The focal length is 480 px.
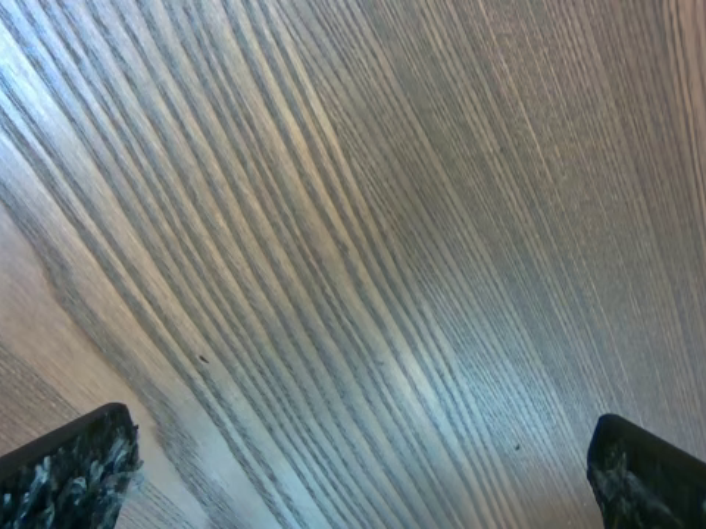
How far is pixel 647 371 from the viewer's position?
0.742 feet

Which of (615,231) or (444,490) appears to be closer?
(615,231)

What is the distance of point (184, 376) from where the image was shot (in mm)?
201

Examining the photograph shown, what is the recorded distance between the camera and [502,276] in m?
0.197

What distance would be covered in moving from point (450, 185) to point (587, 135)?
5.5cm

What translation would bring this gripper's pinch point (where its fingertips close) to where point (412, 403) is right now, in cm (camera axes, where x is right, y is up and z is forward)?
(2.5, -3.0, 12.3)

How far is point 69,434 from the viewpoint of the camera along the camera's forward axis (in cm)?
7.8

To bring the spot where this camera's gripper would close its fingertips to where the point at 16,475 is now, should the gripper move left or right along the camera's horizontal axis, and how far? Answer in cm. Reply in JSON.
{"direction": "left", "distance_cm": 4.8}

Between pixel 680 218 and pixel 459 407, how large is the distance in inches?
4.98

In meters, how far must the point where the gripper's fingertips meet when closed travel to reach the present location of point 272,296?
0.103

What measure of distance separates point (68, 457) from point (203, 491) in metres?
0.172

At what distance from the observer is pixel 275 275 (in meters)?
0.187

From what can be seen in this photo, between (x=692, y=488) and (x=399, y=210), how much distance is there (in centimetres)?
13.1

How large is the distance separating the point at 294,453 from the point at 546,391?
0.402 ft

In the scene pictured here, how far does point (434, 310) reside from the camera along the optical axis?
0.200 meters

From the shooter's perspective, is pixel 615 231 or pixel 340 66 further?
pixel 615 231

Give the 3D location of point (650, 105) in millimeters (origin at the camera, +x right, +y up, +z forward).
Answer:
(112, 60, 175)

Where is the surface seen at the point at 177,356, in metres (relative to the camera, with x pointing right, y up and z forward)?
(-0.072, -0.038, 0.197)

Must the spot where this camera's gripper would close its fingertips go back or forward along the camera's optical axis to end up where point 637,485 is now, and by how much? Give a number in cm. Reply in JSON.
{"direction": "back", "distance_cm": 1.7}

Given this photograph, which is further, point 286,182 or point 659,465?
point 286,182

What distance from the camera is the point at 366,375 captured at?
21.0 centimetres

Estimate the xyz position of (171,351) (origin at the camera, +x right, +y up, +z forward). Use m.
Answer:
(-0.074, -0.035, 0.195)

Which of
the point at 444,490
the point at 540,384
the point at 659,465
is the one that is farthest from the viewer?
the point at 444,490

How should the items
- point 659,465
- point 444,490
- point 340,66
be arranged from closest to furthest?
point 659,465 → point 340,66 → point 444,490

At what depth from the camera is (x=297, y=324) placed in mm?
196

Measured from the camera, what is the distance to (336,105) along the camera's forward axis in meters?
0.164

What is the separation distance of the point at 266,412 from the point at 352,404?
0.038 m
